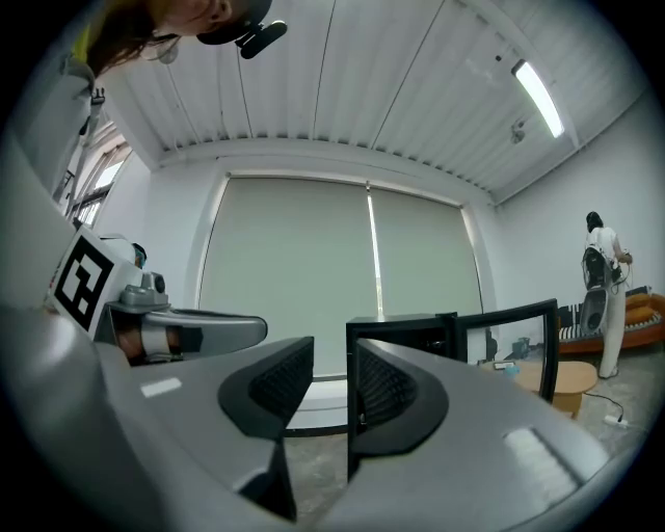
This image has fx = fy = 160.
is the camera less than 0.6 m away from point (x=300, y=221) nope
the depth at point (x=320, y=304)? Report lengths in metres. 1.410 m
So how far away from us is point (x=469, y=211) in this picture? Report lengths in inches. 80.1 in
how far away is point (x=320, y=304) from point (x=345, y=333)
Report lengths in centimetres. 35.2 cm
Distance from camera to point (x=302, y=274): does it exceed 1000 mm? yep
